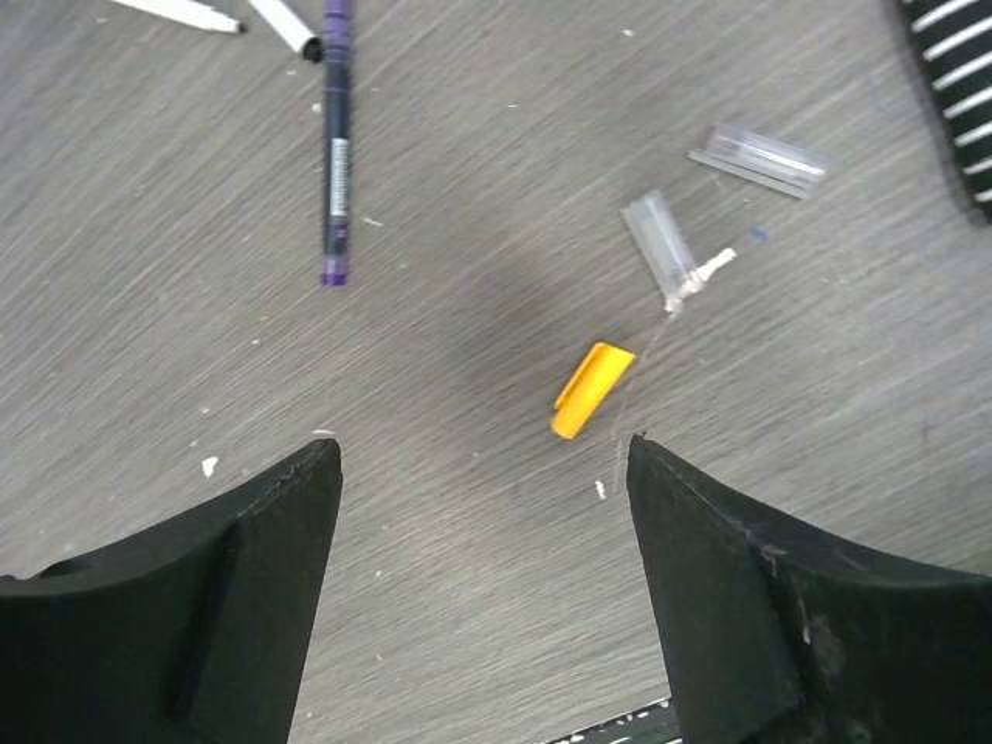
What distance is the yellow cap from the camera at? 22.9 centimetres
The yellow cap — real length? 4.0 centimetres
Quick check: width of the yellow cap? 1.5 centimetres
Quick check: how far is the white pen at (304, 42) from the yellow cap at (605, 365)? 17.0 centimetres
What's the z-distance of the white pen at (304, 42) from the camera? 23.4 centimetres
